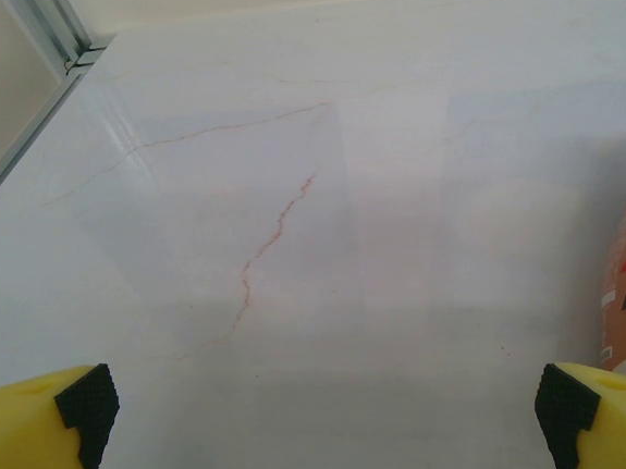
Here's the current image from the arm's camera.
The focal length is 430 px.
What's the distance to the surface at (409, 429) from the camera position? -> 5.8 inches.
what depth is the surface at (111, 396) at -> 3.8 inches.
Hey, which is nearer the camera, the surface at (108, 409) or the surface at (143, 334)? -> The surface at (108, 409).
Can you tell how far the surface at (179, 77) is from the camera? -> 12.8 inches.
How distant is the surface at (143, 334) from the surface at (58, 296)? -> 2.2 inches.
Please compute the straight-line distance between the surface at (182, 225) and the surface at (409, 429). -> 5.7 inches.
Camera-to-surface at (58, 296) range? -> 8.1 inches.
